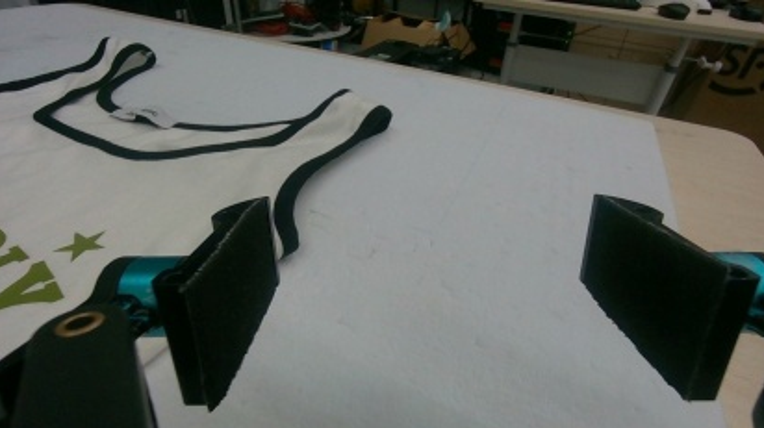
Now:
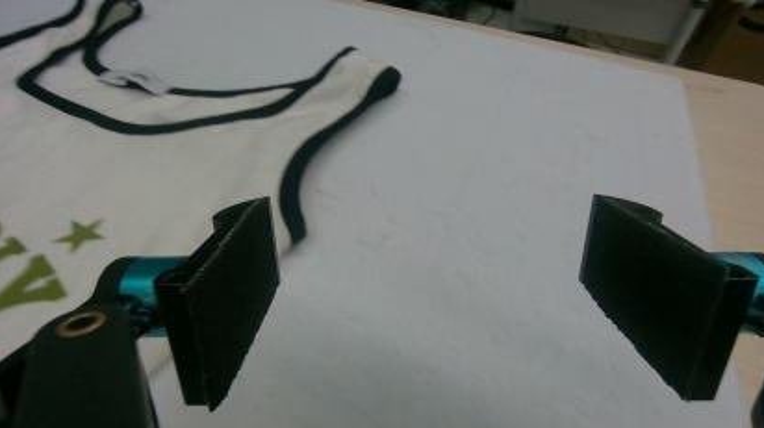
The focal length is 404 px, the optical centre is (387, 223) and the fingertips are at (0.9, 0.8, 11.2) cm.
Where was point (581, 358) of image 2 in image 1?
[563, 359]
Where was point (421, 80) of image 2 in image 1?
[411, 120]
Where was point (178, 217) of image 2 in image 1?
[177, 229]
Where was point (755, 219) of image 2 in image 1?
[727, 241]
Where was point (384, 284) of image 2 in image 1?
[372, 292]
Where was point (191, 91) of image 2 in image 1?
[196, 126]
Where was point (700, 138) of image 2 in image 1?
[671, 171]
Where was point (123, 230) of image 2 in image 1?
[123, 241]
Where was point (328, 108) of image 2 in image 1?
[323, 140]
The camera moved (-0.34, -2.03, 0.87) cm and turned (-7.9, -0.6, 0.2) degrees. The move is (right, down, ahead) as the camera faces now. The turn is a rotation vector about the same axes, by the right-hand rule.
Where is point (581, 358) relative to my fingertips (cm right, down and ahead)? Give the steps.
Match in image 1: (563, 359)
Lens distortion: small
With the camera's turn undone = (563, 359) rotated by (7.9, 0.6, -0.2) degrees = (562, 299)
Disparity in y = 299 - 358 = -59 px
Pixels from centre = 299 - 223 = 76 px
Depth = (focal length * move down - pixels from centre * move ahead) / disparity = (404 * (-2.03) - 76 * 0.87) / (-59) = (-820.12 - 66.12) / (-59) = -886.24 / (-59) = 15.0 cm
Right of the camera = (x - centre x) * depth / focal length = (581 - 387) * 15.0 / 404 = 7.2 cm
Down from the camera = (y - centre y) * depth / focal length = (358 - 223) * 15.0 / 404 = 5.0 cm
Offset = (right, down, depth) - fingertips = (7.2, 5.0, 15.0) - (0.9, 0.8, 11.2) = (6.3, 4.2, 3.8) cm
Between the fingers? no
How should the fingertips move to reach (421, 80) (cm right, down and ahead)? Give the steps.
Match in image 1: (411, 120)
Lens distortion: small
With the camera's turn undone = (411, 120) rotated by (7.9, 0.6, -0.2) degrees = (416, 58)
Disparity in y = 58 - 80 = -22 px
Pixels from centre = 58 - 223 = -165 px
Depth = (focal length * move down - pixels from centre * move ahead) / disparity = (404 * (-2.03) - (-165) * 0.87) / (-22) = (-820.12 - (-143.55)) / (-22) = -676.57 / (-22) = 30.8 cm
Right of the camera = (x - centre x) * depth / focal length = (421 - 387) * 30.8 / 404 = 2.6 cm
Down from the camera = (y - centre y) * depth / focal length = (80 - 223) * 30.8 / 404 = -10.9 cm
Offset = (right, down, depth) - fingertips = (2.6, -10.9, 30.8) - (0.9, 0.8, 11.2) = (1.7, -11.7, 19.6) cm
Between the fingers? no
